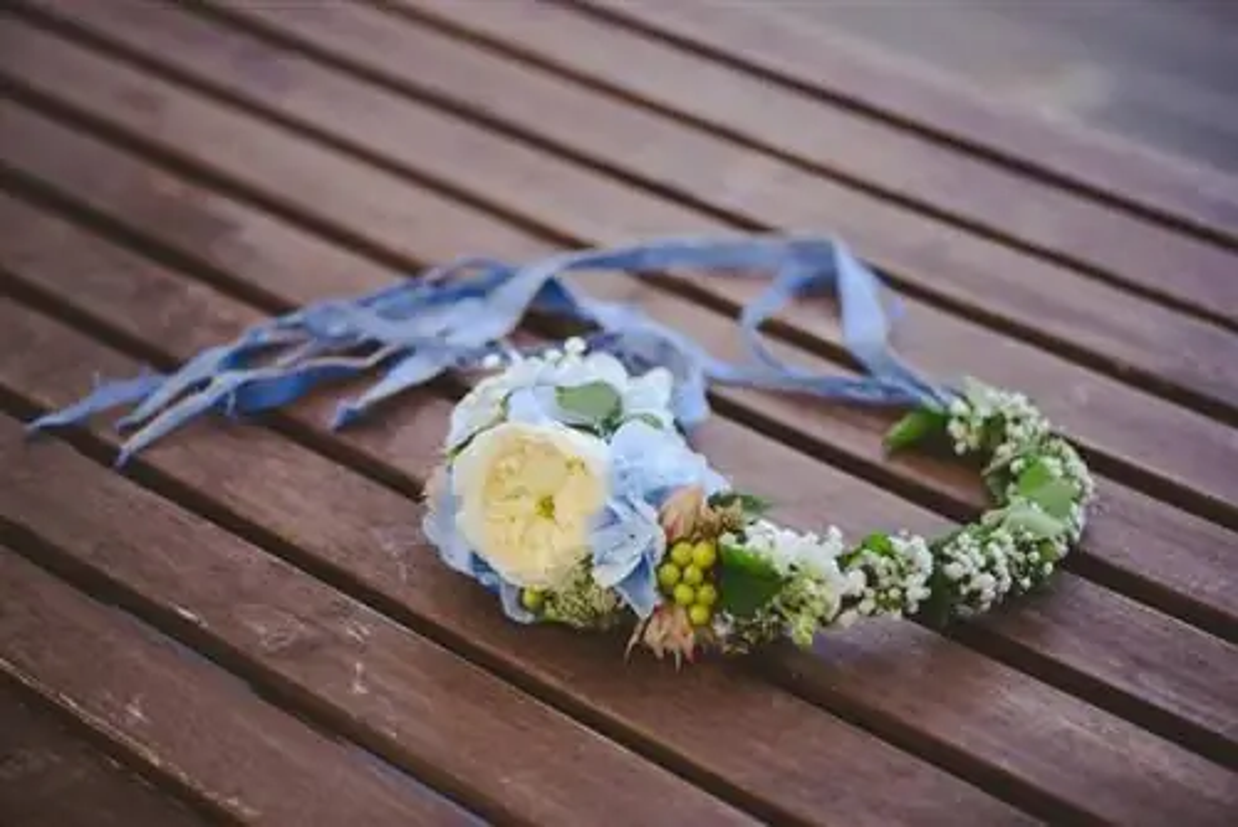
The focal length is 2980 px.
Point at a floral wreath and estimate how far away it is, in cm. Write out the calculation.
Pixel: (625, 454)
Endpoints: (45, 417), (1078, 528)
Apparent size = sqrt((1078 - 45)**2 + (528 - 417)**2) = 1039 px
True size ~ 35.8 cm
Depth = focal length * true size / apparent size = 2980 * 35.8 / 1039 = 102.7 cm
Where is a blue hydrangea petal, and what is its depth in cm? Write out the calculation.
Pixel: (657, 461)
Endpoints: (612, 449), (726, 484)
Apparent size = sqrt((726 - 612)**2 + (484 - 449)**2) = 119 px
True size ~ 4.1 cm
Depth = focal length * true size / apparent size = 2980 * 4.1 / 119 = 102.7 cm
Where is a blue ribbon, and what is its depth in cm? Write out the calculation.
Pixel: (491, 318)
Endpoints: (30, 429), (885, 310)
Apparent size = sqrt((885 - 30)**2 + (429 - 310)**2) = 863 px
True size ~ 33.2 cm
Depth = focal length * true size / apparent size = 2980 * 33.2 / 863 = 114.6 cm
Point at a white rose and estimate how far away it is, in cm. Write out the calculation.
Pixel: (531, 498)
Endpoints: (518, 585), (543, 424)
Apparent size = sqrt((543 - 518)**2 + (585 - 424)**2) = 163 px
True size ~ 5.5 cm
Depth = focal length * true size / apparent size = 2980 * 5.5 / 163 = 100.6 cm
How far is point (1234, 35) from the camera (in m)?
1.38
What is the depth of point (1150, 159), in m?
1.25
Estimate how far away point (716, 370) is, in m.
1.13
